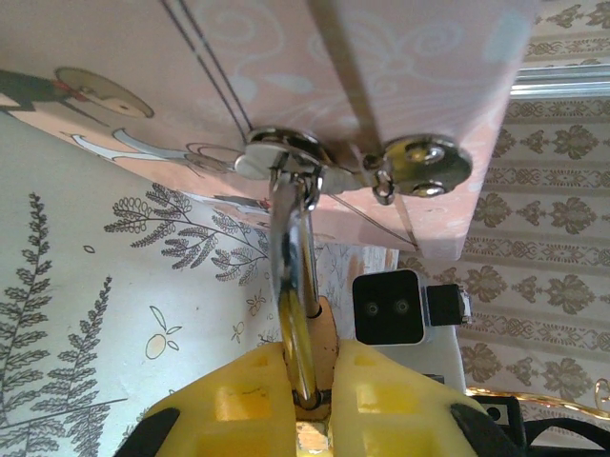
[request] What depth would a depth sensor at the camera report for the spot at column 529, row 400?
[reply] About 0.502 m
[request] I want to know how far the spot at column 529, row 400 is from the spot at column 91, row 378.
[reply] About 0.576 m
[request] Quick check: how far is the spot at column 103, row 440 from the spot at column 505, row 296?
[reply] About 0.706 m
